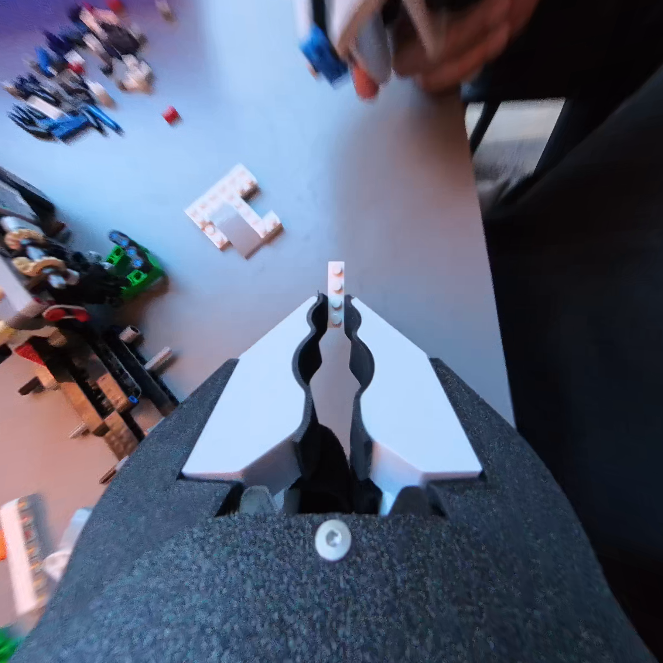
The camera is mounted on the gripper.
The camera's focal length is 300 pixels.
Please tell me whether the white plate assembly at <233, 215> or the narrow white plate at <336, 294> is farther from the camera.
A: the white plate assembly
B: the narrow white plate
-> A
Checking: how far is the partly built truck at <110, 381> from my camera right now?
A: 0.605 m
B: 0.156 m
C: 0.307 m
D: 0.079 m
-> B
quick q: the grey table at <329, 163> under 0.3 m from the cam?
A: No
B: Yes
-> B
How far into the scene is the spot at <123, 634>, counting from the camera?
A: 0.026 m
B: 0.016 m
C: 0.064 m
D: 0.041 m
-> D
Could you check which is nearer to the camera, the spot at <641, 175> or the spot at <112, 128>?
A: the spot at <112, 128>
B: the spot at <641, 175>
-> B
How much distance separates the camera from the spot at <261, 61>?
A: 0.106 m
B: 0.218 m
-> B
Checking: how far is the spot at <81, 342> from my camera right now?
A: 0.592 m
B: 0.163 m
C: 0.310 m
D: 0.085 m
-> B
